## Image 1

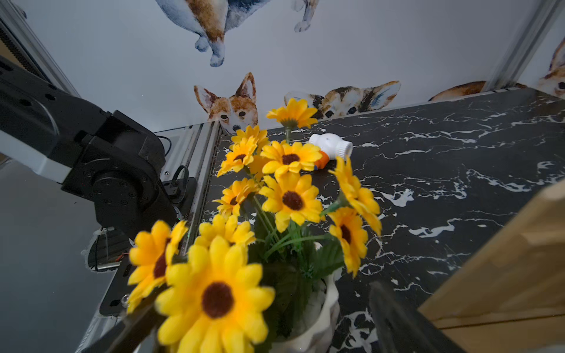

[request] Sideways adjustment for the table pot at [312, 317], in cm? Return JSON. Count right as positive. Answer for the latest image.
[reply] {"right_cm": 2.4}
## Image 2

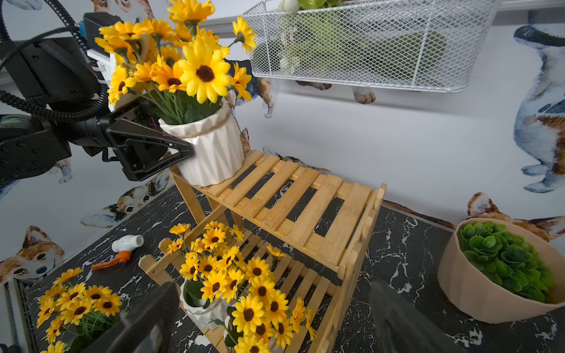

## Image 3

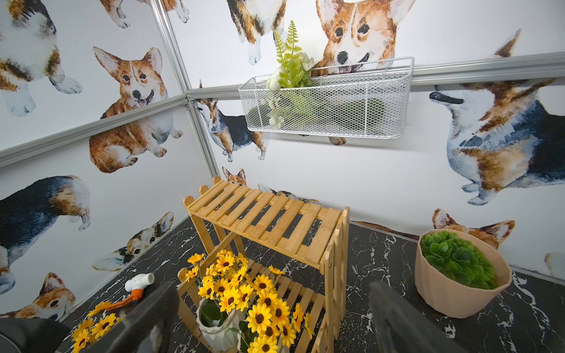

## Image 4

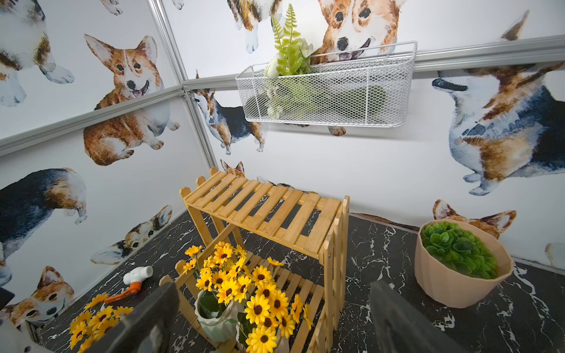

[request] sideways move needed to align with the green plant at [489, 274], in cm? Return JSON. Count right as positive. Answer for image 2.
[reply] {"right_cm": 32.7}
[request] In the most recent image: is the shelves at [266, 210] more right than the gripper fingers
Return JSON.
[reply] {"result": false}
